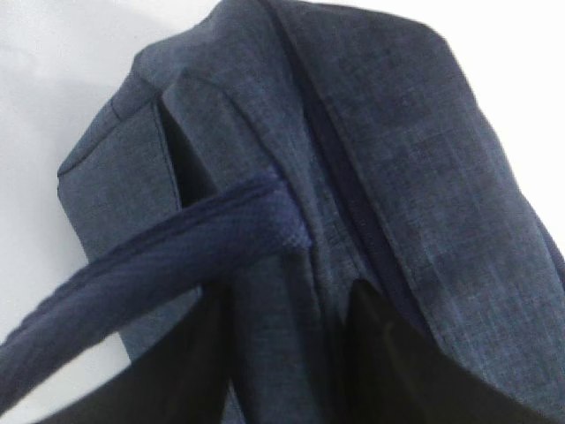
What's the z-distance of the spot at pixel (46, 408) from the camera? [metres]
0.238 m
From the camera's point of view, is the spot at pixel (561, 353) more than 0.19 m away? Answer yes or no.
No
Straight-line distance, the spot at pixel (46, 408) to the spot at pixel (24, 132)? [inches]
6.0 in
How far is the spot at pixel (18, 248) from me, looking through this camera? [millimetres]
239 mm
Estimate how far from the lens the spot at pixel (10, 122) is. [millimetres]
242 mm
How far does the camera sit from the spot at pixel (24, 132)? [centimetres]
24.4 cm
